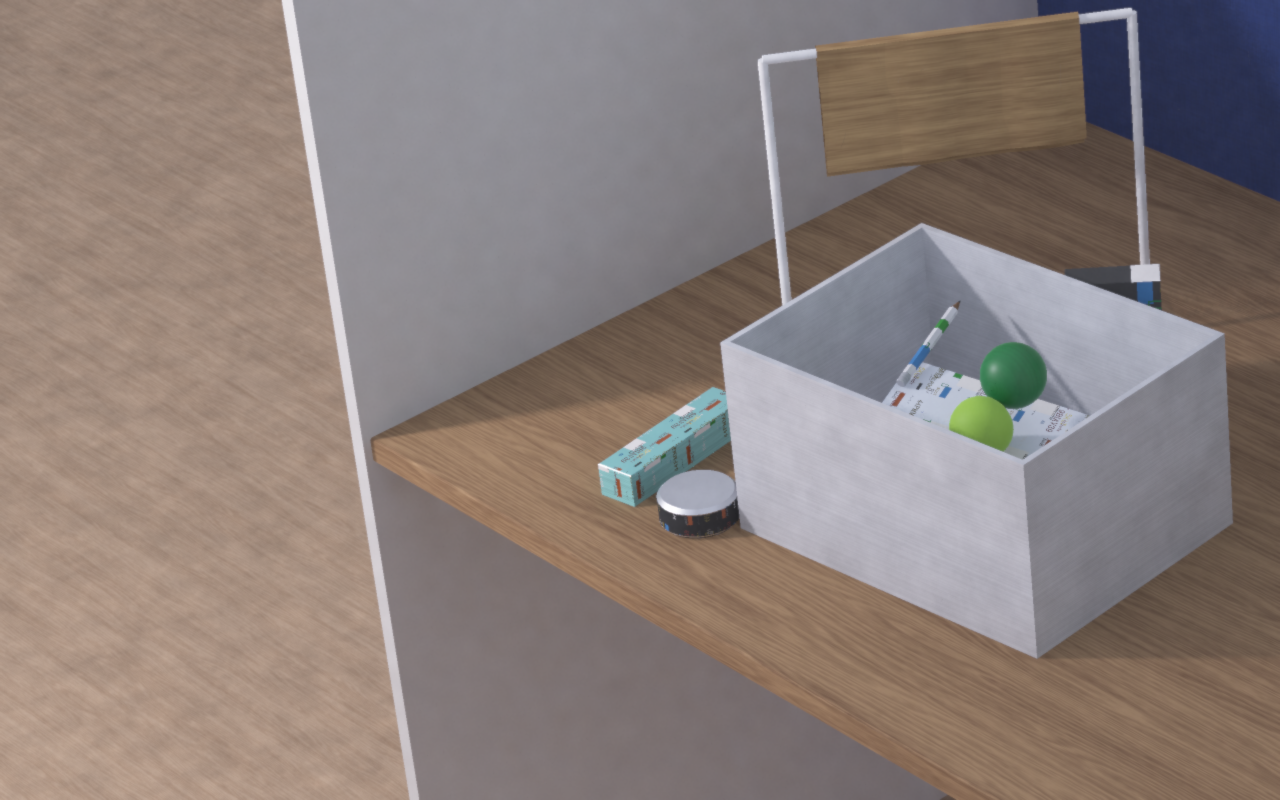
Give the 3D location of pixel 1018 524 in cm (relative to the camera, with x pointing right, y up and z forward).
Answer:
(36.0, -11.8, 424.4)

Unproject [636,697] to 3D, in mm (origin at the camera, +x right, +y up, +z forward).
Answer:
(-4, -347, 5211)

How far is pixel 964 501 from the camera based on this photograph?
428.8 cm

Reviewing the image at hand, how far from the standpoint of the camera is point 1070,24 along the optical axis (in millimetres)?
4620

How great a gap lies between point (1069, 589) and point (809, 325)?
421mm

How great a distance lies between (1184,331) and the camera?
4402 millimetres

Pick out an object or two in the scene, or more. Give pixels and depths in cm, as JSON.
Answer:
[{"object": "pencil", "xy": [928, 345], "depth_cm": 452.8}, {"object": "can", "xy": [698, 504], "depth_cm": 455.2}]

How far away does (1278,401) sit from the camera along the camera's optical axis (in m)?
4.675

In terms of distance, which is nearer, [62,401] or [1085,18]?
[1085,18]

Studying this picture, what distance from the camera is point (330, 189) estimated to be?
15.261ft

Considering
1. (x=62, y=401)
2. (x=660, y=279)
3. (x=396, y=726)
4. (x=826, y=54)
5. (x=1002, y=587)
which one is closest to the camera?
(x=1002, y=587)

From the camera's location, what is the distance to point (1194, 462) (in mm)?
4401

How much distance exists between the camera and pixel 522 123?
4.792 meters

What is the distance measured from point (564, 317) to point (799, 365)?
1.499 ft

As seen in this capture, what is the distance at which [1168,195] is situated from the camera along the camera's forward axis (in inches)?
200.30

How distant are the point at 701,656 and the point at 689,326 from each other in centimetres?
49.7

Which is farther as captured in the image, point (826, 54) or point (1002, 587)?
point (826, 54)

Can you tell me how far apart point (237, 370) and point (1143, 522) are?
2.645 meters
